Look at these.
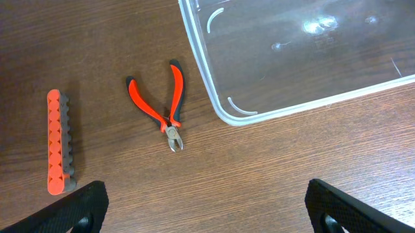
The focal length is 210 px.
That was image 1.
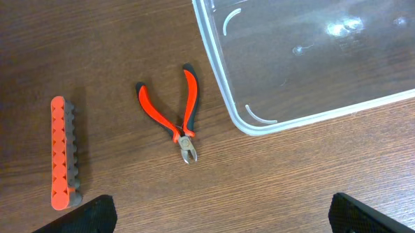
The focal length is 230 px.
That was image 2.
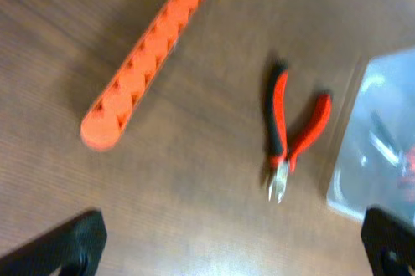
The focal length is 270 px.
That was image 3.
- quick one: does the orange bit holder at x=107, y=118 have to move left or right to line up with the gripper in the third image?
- right
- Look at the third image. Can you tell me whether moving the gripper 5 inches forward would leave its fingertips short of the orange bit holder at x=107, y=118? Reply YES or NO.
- NO
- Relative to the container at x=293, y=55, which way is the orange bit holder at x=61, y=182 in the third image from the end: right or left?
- left
